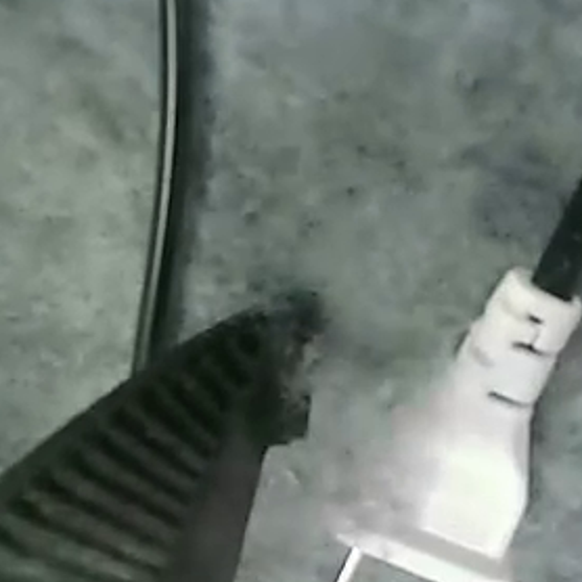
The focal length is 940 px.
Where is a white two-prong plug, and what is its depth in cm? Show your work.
Position in the image: (440, 507)
Edges: (391, 432), (527, 492)
Apparent size = sqrt((527 - 391)^2 + (492 - 432)^2) = 149 px
True size: about 1.9 cm
Depth = focal length * true size / apparent size = 940 * 1.9 / 149 = 12.0 cm
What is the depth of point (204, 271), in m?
0.118
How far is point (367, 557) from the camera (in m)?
0.133
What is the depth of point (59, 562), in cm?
8.6
